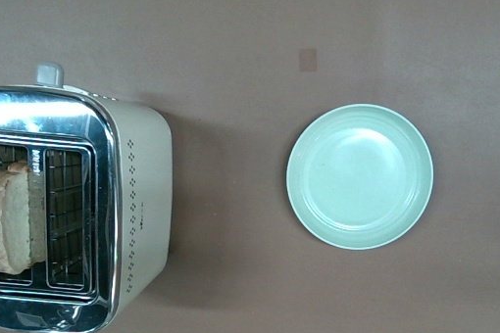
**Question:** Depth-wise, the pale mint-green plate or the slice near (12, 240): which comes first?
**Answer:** The slice.

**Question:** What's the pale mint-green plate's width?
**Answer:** 199 millimetres.

